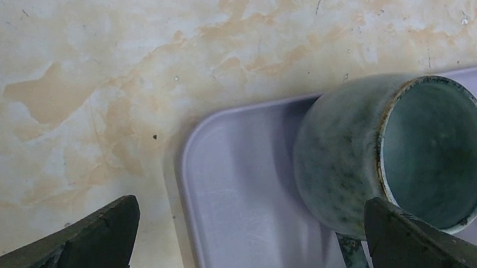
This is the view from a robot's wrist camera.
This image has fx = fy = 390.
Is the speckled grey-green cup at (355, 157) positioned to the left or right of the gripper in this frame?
right

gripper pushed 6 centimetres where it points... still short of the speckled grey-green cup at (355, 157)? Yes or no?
no

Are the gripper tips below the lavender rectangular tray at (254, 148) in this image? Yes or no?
yes

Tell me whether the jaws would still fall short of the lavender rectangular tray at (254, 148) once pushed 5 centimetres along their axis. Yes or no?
yes

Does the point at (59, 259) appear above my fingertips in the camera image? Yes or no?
no

